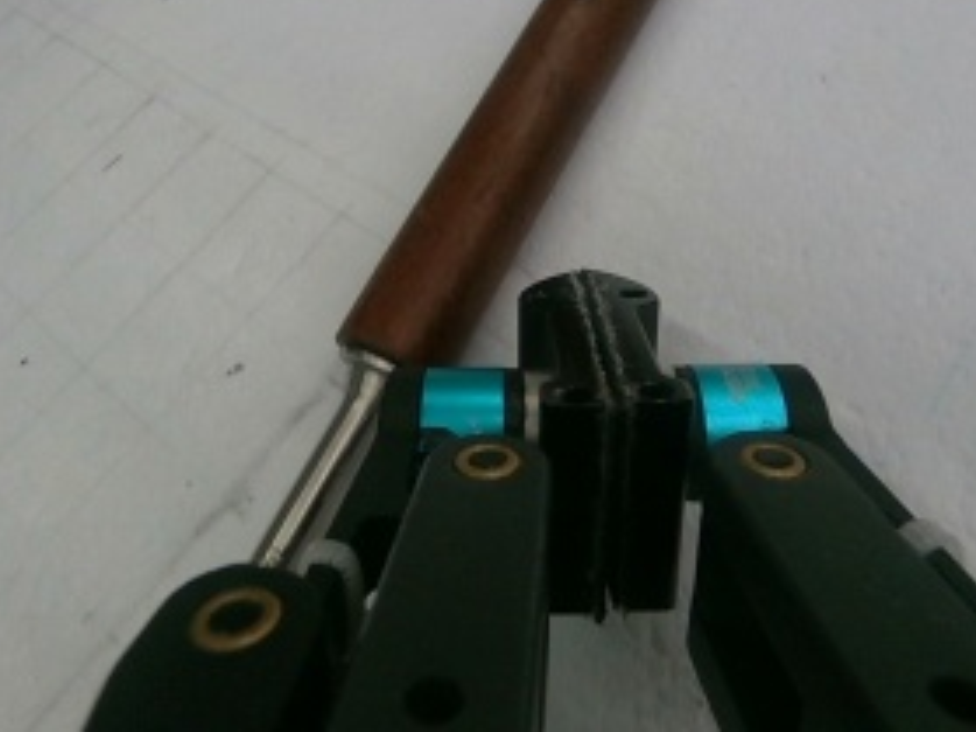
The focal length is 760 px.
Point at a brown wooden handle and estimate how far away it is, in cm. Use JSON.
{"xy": [439, 271], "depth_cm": 11.4}
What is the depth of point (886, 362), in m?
0.105
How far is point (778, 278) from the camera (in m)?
0.114
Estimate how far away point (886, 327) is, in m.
0.108
